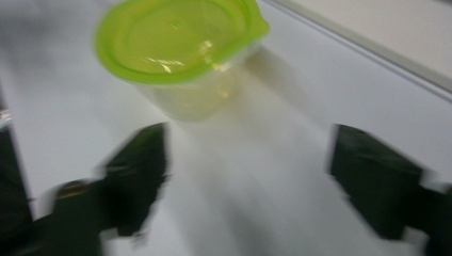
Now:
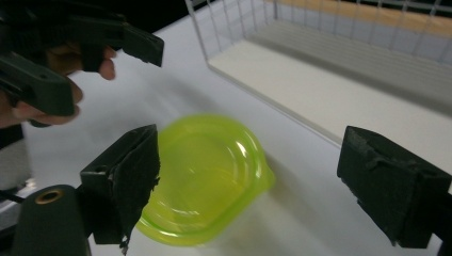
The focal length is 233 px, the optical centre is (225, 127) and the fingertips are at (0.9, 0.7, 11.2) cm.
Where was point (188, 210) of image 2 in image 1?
[168, 60]
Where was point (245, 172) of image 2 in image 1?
[239, 18]
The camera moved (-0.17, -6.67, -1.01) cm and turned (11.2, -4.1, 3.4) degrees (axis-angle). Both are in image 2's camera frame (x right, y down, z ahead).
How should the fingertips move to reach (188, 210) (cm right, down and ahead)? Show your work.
Same point in image 1: (168, 60)
Lens distortion: small
Without the rotation = (168, 60) rotated by (-11.2, 4.1, -3.4) degrees = (185, 111)
Parallax in y = 111 - 210 = -99 px
Pixels from centre = 111 - 127 = -16 px
Depth = (focal length * move down - pixels from centre * move ahead) / parallax = (233 * (-6.67) - (-16) * (-1.01)) / (-99) = (-1554.11 - 16.16) / (-99) = -1570.27 / (-99) = 15.9 cm
Right of the camera = (x - centre x) * depth / focal length = (188 - 225) * 15.9 / 233 = -2.5 cm
Down from the camera = (y - centre y) * depth / focal length = (210 - 127) * 15.9 / 233 = 5.7 cm
Offset = (right, down, depth) - fingertips = (-2.5, 5.7, 15.9) - (0.9, 0.7, 11.2) = (-3.4, 5.0, 4.7) cm
Between the fingers? no
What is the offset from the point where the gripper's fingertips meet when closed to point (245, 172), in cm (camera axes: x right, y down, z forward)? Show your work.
Same point in image 1: (239, 18)
Lens distortion: small
Without the rotation = (239, 18) rotated by (-11.2, 4.1, -3.4) degrees = (250, 68)
Parallax in y = 68 - 172 = -104 px
Pixels from centre = 68 - 127 = -59 px
Depth = (focal length * move down - pixels from centre * move ahead) / parallax = (233 * (-6.67) - (-59) * (-1.01)) / (-104) = (-1554.11 - 59.59) / (-104) = -1613.7 / (-104) = 15.5 cm
Right of the camera = (x - centre x) * depth / focal length = (245 - 225) * 15.5 / 233 = 1.3 cm
Down from the camera = (y - centre y) * depth / focal length = (172 - 127) * 15.5 / 233 = 3.0 cm
Offset = (right, down, depth) - fingertips = (1.3, 3.0, 15.5) - (0.9, 0.7, 11.2) = (0.4, 2.3, 4.3) cm
Between the fingers? no
